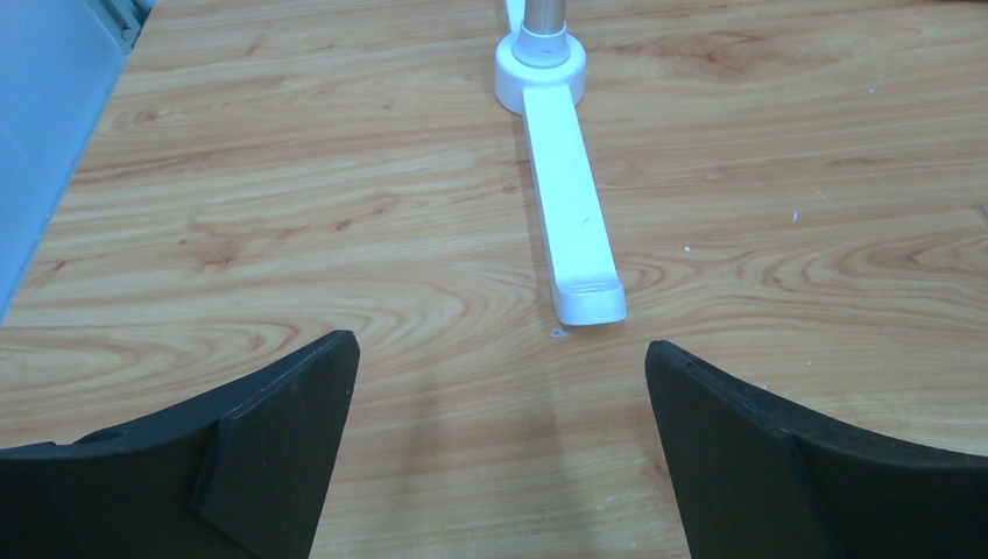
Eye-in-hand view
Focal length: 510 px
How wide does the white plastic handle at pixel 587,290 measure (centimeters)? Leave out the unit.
3.0
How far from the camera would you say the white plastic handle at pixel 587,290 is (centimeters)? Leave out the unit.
21.9
